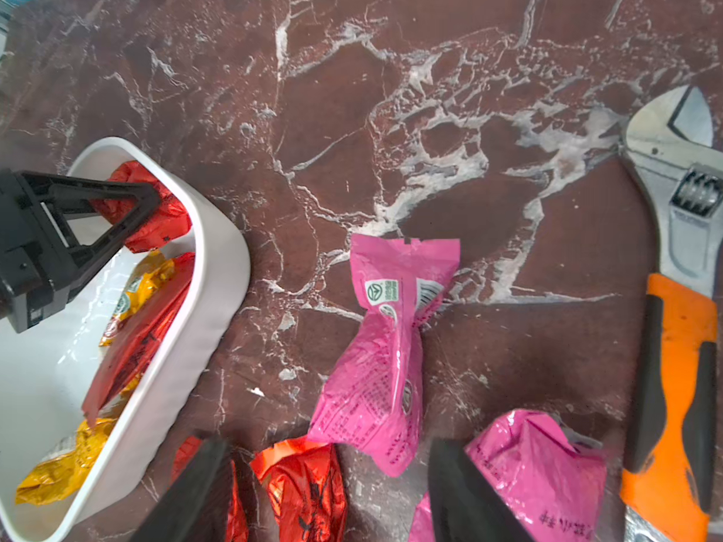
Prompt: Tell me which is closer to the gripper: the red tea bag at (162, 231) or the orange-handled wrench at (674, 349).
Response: The orange-handled wrench.

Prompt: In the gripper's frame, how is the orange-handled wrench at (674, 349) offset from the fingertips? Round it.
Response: Right 15 centimeters; down 3 centimeters; forward 7 centimeters.

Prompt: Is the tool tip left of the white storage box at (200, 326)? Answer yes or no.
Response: No.

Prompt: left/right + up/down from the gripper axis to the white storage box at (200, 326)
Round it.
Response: Left 8 centimeters; down 7 centimeters.

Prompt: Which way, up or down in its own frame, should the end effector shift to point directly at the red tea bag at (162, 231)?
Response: Down.

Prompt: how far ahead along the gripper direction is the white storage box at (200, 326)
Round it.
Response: 13 centimeters.

